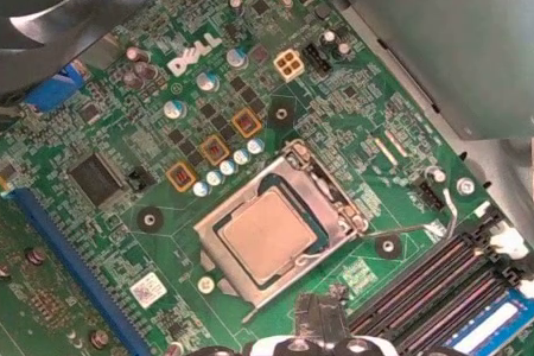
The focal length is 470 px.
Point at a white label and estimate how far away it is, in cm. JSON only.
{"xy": [150, 290], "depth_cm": 20.7}
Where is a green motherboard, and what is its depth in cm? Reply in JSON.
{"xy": [247, 68], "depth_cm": 21.3}
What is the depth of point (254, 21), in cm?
21.4
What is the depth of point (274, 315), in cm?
20.6
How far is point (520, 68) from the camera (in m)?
0.13
